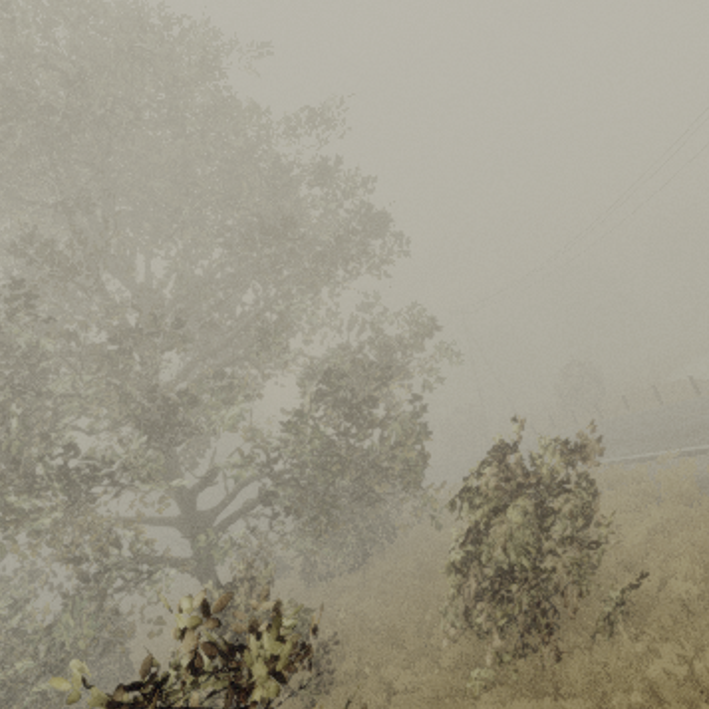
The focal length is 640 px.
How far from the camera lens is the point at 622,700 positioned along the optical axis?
23.3 ft

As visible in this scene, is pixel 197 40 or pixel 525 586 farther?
pixel 197 40

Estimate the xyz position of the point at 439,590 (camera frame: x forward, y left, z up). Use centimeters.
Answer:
(1404, -193, -493)

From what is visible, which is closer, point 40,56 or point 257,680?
point 257,680

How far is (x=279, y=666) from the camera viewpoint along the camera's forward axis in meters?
4.72

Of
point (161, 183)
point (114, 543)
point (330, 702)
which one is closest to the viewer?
point (330, 702)

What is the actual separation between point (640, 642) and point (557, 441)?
2846 millimetres

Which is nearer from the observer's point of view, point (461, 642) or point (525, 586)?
point (525, 586)

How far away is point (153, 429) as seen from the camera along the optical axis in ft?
45.4

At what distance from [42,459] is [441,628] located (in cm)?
695

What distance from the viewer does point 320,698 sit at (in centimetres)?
1180

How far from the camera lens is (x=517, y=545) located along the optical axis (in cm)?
859

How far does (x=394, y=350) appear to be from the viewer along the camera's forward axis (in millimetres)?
19331

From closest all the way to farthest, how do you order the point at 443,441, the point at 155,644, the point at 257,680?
1. the point at 257,680
2. the point at 155,644
3. the point at 443,441

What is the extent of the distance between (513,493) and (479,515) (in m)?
0.86

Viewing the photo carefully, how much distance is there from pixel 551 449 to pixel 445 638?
345 centimetres

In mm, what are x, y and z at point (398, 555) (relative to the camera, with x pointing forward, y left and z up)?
(20708, -1541, -6128)

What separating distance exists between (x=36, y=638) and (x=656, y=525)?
472 inches

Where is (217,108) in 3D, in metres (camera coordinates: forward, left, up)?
(17.94, 3.76, 7.02)

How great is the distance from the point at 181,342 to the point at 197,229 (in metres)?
5.04
